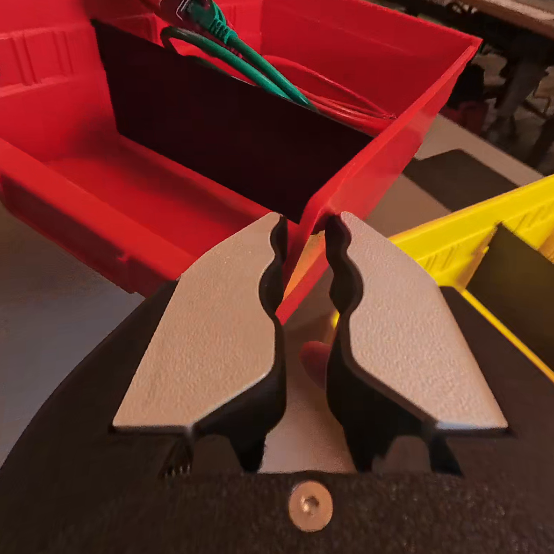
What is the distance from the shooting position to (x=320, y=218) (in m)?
0.125

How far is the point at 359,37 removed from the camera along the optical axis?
0.294 metres

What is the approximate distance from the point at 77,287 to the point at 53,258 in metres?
0.038

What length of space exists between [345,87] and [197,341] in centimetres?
31.2

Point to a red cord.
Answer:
(338,96)

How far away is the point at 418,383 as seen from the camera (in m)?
0.070

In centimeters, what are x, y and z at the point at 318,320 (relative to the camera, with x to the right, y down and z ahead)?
(3.5, 3.2, 29.2)

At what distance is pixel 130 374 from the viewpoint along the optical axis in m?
0.077

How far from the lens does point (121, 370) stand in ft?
0.255

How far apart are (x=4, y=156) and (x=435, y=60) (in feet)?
0.966

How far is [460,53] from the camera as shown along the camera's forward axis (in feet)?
0.871

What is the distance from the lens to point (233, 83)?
18.9cm

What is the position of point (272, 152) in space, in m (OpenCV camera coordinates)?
(-0.001, -0.069, 0.201)

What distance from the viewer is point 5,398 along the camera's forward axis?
0.242 metres
